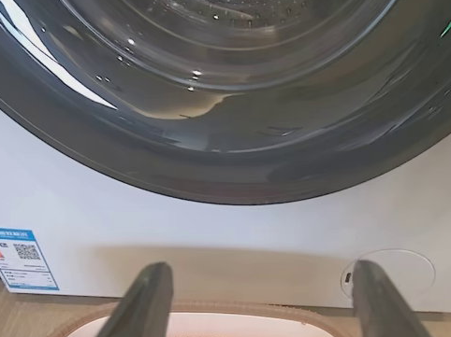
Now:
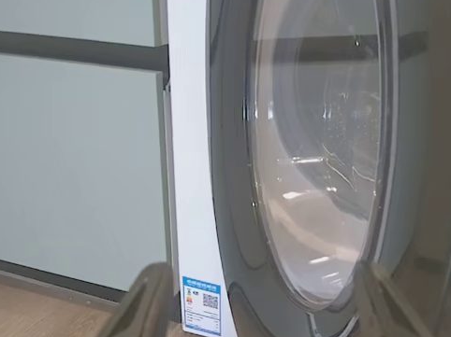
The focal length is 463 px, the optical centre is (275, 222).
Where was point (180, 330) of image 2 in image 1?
[7, 293]
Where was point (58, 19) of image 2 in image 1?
out of view
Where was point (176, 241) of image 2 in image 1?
out of view
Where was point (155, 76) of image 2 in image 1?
out of view
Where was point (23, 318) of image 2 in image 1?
out of view
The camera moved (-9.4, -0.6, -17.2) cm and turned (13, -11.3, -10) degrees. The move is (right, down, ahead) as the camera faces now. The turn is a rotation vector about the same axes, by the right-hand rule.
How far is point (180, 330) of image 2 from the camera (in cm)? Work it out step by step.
Match in image 1: (7, 293)
Lens distortion: small
With the camera's turn undone = (7, 293) rotated by (-13, 11.3, 10) degrees = (92, 355)
Disparity in x = 92 - 180 = -88 px
Pixels from centre = 92 - 275 = -183 px
Depth = (focal length * move right - pixels from centre * move ahead) / disparity = (463 * (-9.4) - (-183) * (-17.2)) / (-88) = (-4352.2 - 3147.6) / (-88) = -7499.8 / (-88) = 85.2 cm
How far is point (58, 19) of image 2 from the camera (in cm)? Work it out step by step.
Match in image 1: out of view, so can't triangulate
Depth by eye: about 59.7 cm
